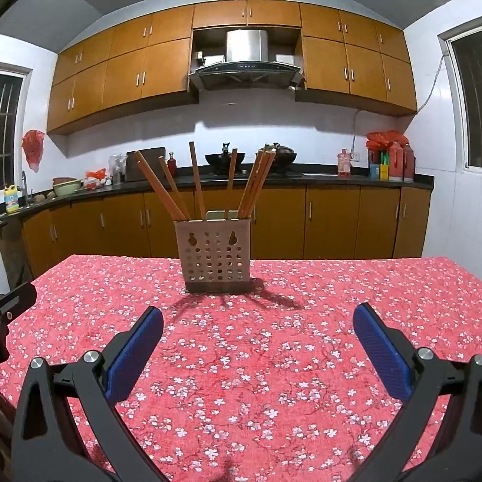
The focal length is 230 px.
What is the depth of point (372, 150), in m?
1.866
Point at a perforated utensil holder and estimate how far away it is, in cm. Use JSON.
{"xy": [214, 248], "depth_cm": 39.7}
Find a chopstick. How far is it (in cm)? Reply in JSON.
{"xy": [171, 206], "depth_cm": 35.6}
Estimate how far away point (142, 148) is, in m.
1.876
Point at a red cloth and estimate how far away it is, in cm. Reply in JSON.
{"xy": [264, 385], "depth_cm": 22.7}
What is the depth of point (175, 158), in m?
1.930
